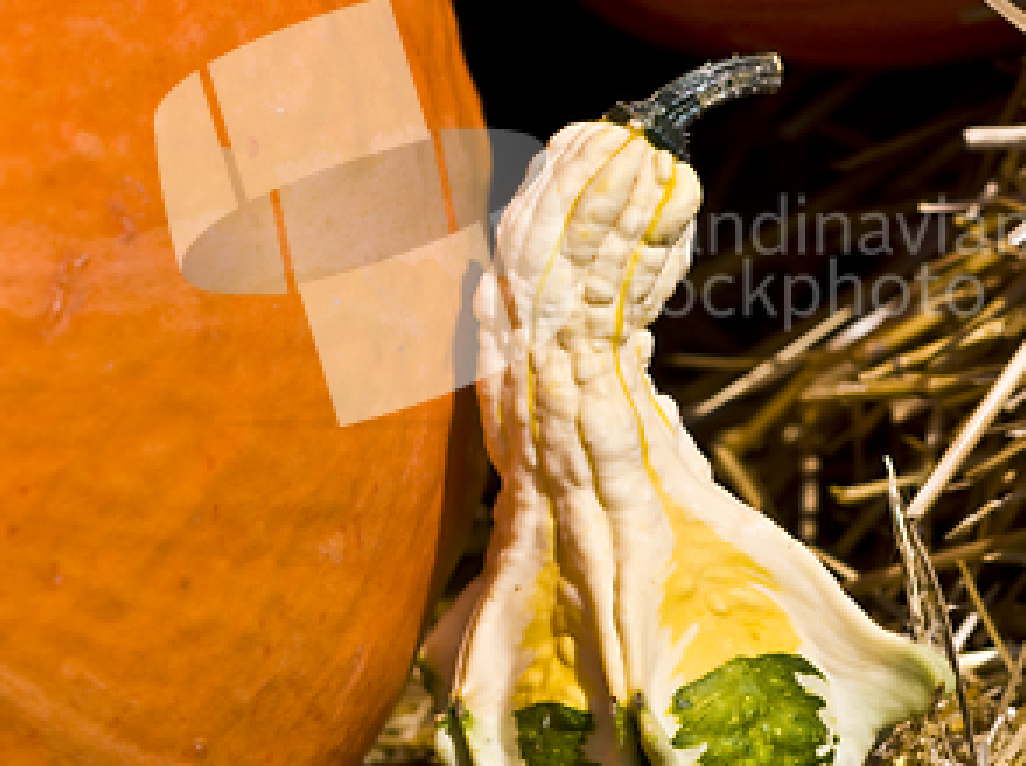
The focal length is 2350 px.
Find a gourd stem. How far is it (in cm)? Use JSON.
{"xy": [698, 99], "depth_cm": 43.7}
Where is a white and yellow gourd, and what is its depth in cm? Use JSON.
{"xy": [642, 547], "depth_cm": 41.7}
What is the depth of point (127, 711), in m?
0.385
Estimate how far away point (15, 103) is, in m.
0.369
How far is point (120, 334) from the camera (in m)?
0.378
